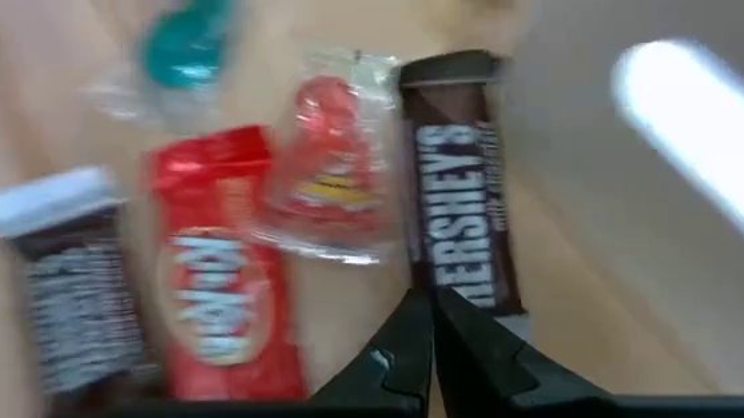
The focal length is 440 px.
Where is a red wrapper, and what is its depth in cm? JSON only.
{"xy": [221, 273], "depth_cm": 10.8}
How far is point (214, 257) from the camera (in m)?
0.109
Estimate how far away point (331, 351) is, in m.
0.111
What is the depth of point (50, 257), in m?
0.115
